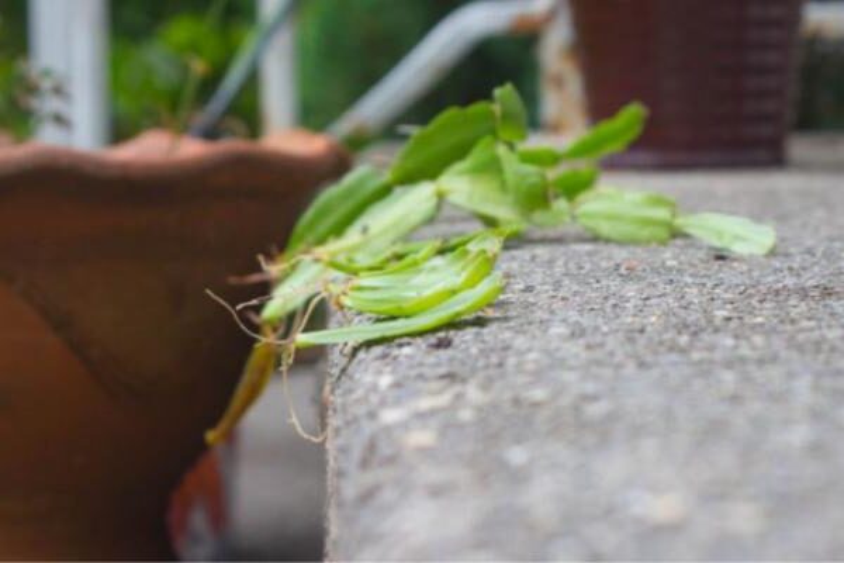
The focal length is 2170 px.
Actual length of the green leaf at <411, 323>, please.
Probably 4.5 centimeters.

